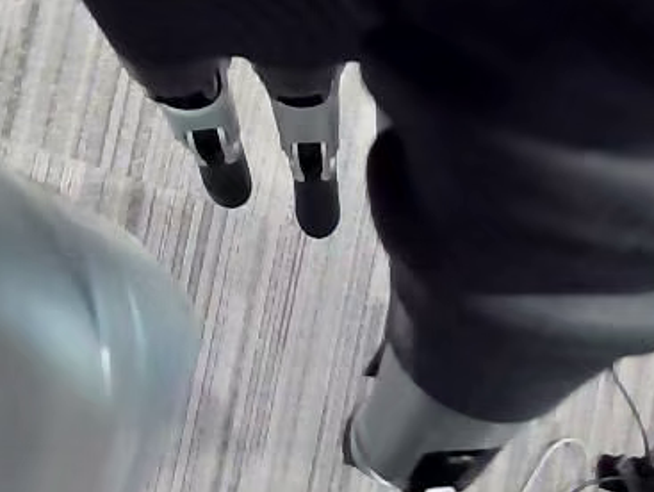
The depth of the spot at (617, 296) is 0.067 m.
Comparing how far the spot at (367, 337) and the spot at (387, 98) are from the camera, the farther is the spot at (367, 337).
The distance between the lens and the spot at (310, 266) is 0.661 m.
